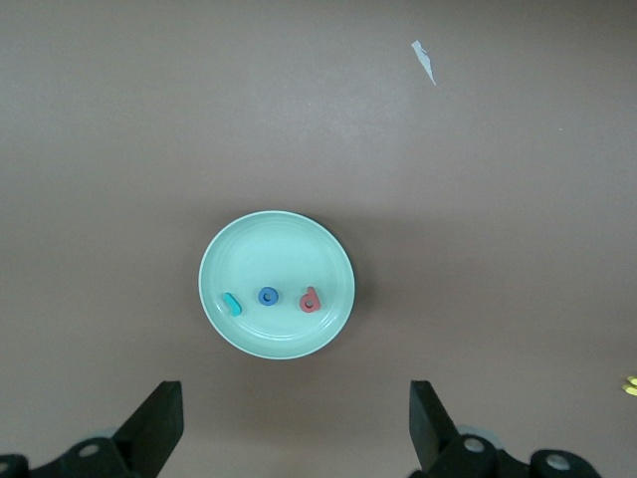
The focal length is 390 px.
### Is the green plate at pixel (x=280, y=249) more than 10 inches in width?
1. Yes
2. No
2

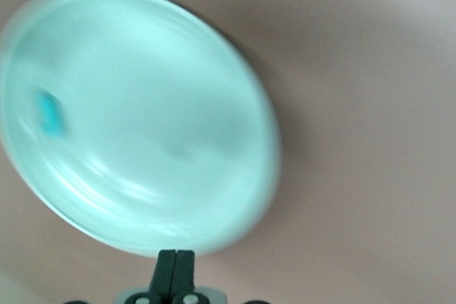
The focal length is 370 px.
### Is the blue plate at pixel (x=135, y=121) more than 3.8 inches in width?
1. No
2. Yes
2

